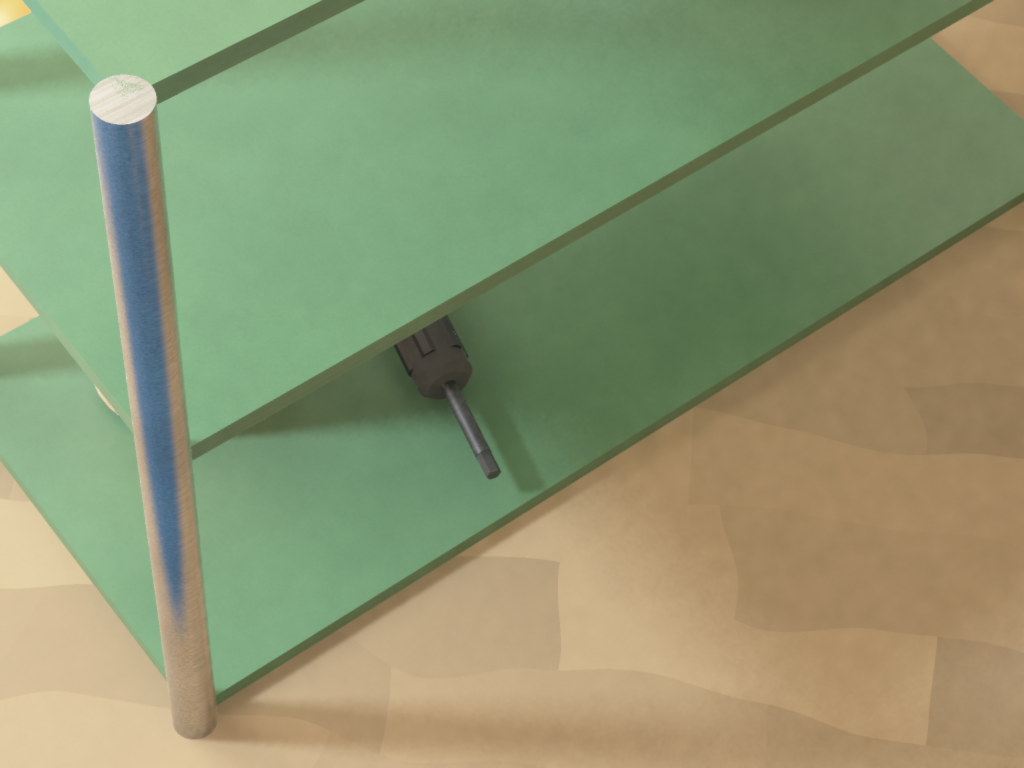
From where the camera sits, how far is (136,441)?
70.1 cm

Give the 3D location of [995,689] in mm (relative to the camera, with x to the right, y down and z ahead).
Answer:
(183, 115, 885)

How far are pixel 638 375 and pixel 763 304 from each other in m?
0.07

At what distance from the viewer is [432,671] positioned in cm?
87.6

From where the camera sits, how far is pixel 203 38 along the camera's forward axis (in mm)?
596

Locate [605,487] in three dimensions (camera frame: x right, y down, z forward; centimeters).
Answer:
(3.7, 4.1, 92.7)

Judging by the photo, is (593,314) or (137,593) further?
(593,314)

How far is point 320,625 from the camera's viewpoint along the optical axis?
875mm

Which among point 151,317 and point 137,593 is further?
point 137,593

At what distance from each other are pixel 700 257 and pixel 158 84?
0.43 meters

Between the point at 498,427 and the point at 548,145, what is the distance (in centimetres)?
16.5

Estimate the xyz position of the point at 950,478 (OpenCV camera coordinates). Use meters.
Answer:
(0.176, 0.038, 0.939)

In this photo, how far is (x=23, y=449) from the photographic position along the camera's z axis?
2.994 feet

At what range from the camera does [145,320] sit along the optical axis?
64.5cm

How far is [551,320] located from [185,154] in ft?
0.73

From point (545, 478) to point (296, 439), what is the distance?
0.10 metres

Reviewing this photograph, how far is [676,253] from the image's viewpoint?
98.7 centimetres

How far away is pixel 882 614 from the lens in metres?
0.90

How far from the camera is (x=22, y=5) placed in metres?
0.97

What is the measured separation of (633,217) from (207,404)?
12.36 inches

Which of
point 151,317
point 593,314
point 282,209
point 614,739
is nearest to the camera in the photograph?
point 151,317

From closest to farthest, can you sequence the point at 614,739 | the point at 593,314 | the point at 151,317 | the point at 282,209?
1. the point at 151,317
2. the point at 282,209
3. the point at 614,739
4. the point at 593,314
